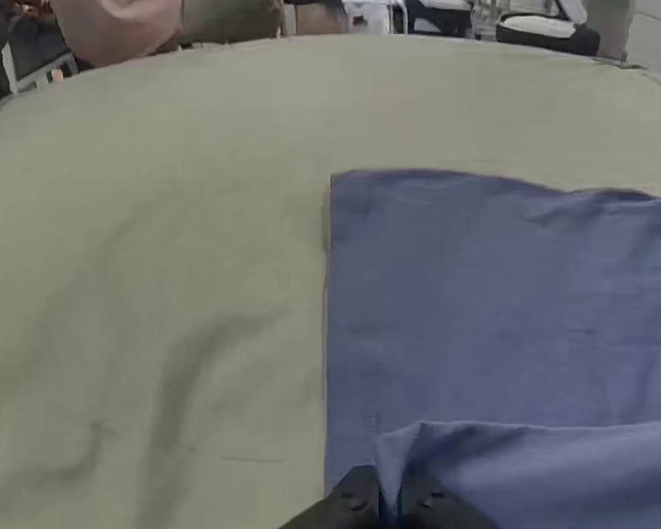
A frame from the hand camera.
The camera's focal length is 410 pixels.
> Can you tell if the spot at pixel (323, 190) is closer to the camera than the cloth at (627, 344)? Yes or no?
No.
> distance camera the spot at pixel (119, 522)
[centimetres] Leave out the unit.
11.6
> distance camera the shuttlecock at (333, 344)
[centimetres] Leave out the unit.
Not in this picture.
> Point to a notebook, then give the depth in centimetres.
Not in the image.
